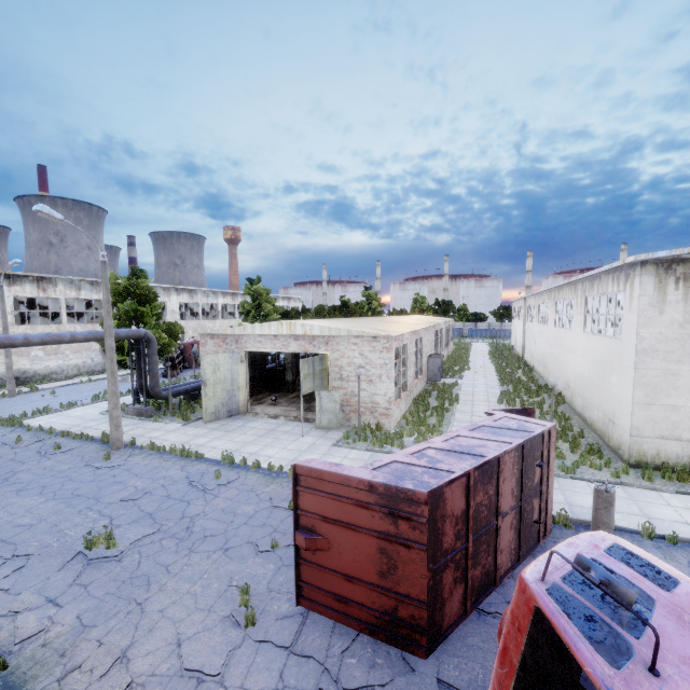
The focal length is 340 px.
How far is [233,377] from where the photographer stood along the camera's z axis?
67.1ft

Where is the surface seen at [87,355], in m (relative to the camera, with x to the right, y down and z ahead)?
(-26.85, 1.07, 36.03)

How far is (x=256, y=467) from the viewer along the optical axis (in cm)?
1375

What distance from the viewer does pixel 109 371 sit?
1548 cm

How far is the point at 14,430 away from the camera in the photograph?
61.6ft

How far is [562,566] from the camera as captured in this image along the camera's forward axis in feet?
12.8

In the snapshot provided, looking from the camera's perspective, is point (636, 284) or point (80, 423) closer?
point (636, 284)

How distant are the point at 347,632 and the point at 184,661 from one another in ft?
9.58

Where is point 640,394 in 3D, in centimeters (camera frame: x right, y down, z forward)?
(1131, 187, 1318)

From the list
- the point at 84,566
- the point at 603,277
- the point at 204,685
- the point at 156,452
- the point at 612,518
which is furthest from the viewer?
the point at 603,277

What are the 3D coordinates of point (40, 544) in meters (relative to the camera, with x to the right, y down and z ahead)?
(-8.13, 5.34, 9.21)

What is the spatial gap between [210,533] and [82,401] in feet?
66.1

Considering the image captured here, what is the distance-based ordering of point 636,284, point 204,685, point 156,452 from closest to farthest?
point 204,685 → point 636,284 → point 156,452

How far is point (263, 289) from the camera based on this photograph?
3531 centimetres

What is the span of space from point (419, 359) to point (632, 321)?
15529 mm

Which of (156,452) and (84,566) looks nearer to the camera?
(84,566)

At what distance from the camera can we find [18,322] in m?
32.9

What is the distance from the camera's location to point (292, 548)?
909 centimetres

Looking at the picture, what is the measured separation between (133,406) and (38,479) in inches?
323

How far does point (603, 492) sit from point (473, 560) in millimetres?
4675

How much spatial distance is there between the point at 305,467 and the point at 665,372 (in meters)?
14.1

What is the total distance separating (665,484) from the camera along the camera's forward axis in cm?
1220

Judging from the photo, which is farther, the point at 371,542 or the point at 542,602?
the point at 371,542
